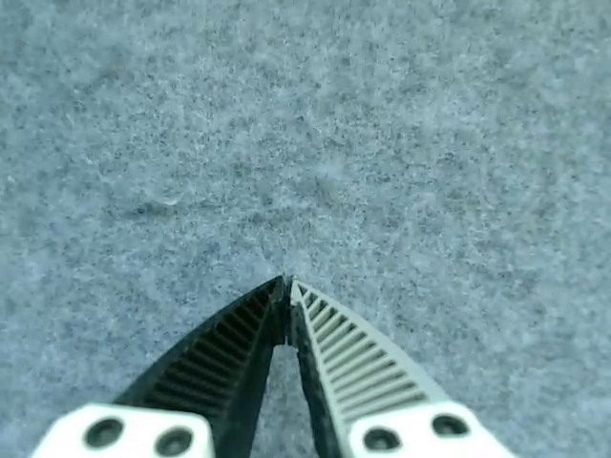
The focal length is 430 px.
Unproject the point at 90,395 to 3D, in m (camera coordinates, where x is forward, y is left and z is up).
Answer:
(0.131, 0.065, -0.050)

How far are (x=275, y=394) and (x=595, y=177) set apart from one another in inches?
4.68

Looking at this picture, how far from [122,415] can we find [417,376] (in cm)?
5.4

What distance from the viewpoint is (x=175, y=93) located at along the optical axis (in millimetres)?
136

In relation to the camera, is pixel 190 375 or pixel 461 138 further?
pixel 461 138

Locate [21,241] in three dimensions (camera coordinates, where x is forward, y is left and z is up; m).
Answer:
(0.134, 0.088, -0.004)

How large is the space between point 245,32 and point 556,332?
13.3cm

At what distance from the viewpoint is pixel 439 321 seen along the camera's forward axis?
132mm

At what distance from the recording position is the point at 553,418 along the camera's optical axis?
131mm

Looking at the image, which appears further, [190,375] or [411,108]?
[411,108]

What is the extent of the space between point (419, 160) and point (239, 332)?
2.99 inches

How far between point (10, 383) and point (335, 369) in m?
0.11

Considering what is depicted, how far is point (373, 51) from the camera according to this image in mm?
136

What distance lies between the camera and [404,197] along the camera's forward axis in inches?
5.28

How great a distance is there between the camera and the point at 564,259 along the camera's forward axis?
0.13 meters

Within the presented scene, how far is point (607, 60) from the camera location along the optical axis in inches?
5.34

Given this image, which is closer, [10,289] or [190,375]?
[190,375]

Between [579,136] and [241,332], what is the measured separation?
0.12 m

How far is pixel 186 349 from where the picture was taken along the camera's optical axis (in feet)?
0.31

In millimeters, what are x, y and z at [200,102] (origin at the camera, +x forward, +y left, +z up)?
(136, 33, 40)

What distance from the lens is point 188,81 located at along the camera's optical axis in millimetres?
136
